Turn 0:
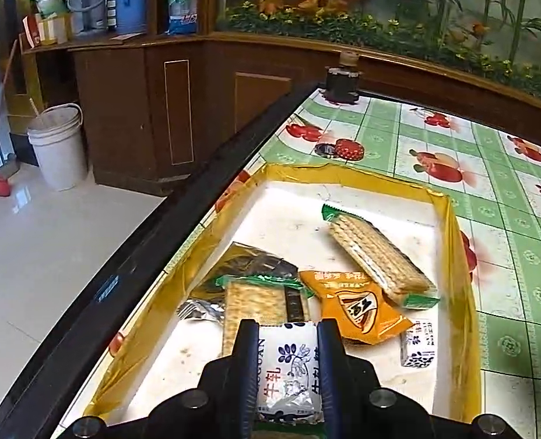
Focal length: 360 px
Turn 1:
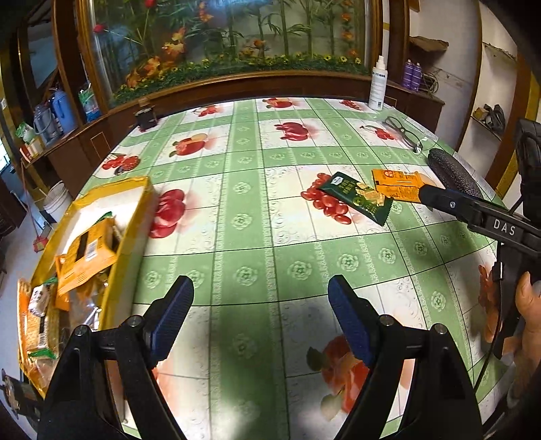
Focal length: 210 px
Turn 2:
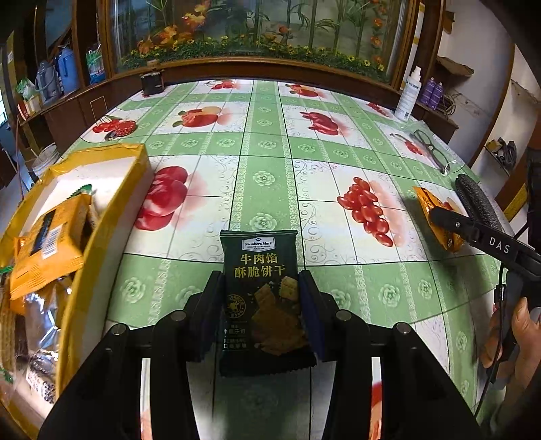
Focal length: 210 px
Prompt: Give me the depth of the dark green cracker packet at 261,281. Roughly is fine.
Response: About 0.1m

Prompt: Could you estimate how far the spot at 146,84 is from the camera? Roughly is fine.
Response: About 0.4m

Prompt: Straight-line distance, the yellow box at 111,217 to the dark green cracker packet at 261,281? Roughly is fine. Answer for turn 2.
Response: About 0.1m

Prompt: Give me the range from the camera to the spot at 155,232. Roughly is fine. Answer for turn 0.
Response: About 0.3m

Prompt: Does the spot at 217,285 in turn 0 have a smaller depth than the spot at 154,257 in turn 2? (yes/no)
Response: No

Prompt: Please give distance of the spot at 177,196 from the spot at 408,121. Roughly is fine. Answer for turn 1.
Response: About 0.6m

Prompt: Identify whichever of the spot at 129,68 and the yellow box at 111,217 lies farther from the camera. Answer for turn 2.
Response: The spot at 129,68

